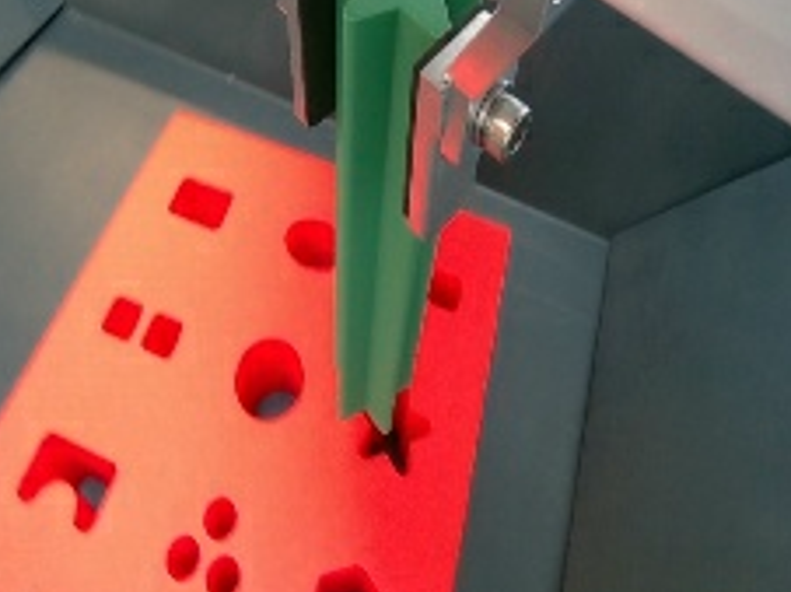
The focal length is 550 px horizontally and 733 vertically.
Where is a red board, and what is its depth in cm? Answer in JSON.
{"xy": [211, 558], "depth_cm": 24.4}
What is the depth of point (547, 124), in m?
0.36
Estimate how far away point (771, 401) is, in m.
0.25
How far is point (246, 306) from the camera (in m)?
0.30
